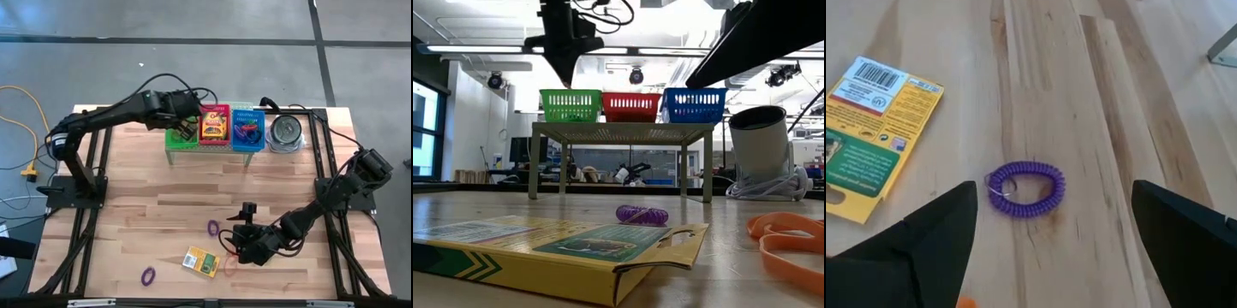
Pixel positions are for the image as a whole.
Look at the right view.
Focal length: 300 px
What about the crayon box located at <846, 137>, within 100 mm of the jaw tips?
no
